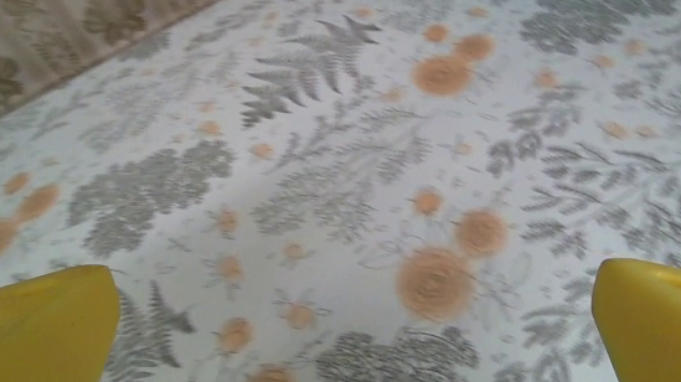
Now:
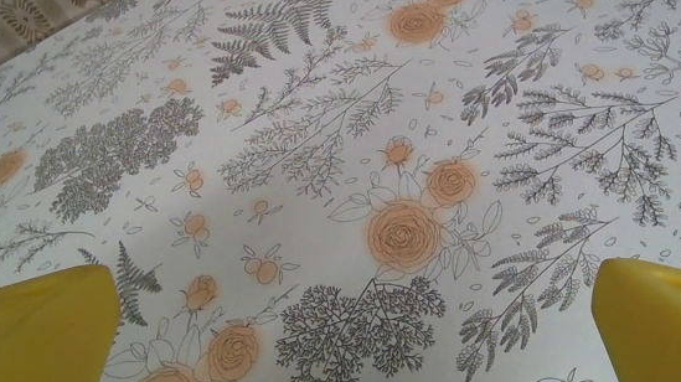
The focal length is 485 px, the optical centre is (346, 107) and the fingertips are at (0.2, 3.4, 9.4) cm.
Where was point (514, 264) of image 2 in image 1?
[544, 317]
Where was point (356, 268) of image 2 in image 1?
[388, 316]
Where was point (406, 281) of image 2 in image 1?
[438, 330]
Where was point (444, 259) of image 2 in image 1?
[475, 310]
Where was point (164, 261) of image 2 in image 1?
[197, 302]
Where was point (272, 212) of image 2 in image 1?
[304, 257]
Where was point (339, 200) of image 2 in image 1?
[370, 247]
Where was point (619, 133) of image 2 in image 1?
[642, 190]
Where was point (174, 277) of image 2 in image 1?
[207, 318]
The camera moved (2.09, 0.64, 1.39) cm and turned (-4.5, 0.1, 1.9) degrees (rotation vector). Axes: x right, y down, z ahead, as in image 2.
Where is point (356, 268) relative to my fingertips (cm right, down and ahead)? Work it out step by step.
In image 1: (388, 316)
Lens distortion: small
With the camera's turn undone = (388, 316) rotated by (4.5, -0.1, -1.9) degrees = (392, 271)
Shift in x = 392 - 356 = 36 px
Pixels from centre = 392 - 346 = 46 px
Depth = (focal length * move right - pixels from centre * move ahead) / shift = (485 * 2.09 - 46 * 1.39) / 36 = (1013.65 - 63.94) / 36 = 949.71 / 36 = 26.4 cm
Right of the camera = (x - centre x) * depth / focal length = (356 - 346) * 26.4 / 485 = 0.5 cm
Down from the camera = (y - centre y) * depth / focal length = (268 - 107) * 26.4 / 485 = 8.8 cm
From the fingertips = (right, down, depth) - fingertips = (0.5, 8.8, 26.4) - (0.2, 3.4, 9.4) = (0.3, 5.4, 17.0) cm
Between the fingers? no
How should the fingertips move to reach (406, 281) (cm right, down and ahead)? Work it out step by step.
In image 1: (438, 330)
Lens distortion: small
With the camera's turn undone = (438, 330) rotated by (4.5, -0.1, -1.9) degrees = (441, 282)
Shift in x = 441 - 406 = 35 px
Pixels from centre = 441 - 346 = 95 px
Depth = (focal length * move right - pixels from centre * move ahead) / shift = (485 * 2.09 - 95 * 1.39) / 35 = (1013.65 - 132.05) / 35 = 881.6 / 35 = 25.2 cm
Right of the camera = (x - centre x) * depth / focal length = (406 - 346) * 25.2 / 485 = 3.1 cm
Down from the camera = (y - centre y) * depth / focal length = (281 - 107) * 25.2 / 485 = 9.0 cm
From the fingertips = (right, down, depth) - fingertips = (3.1, 9.0, 25.2) - (0.2, 3.4, 9.4) = (2.9, 5.6, 15.8) cm
Between the fingers? no
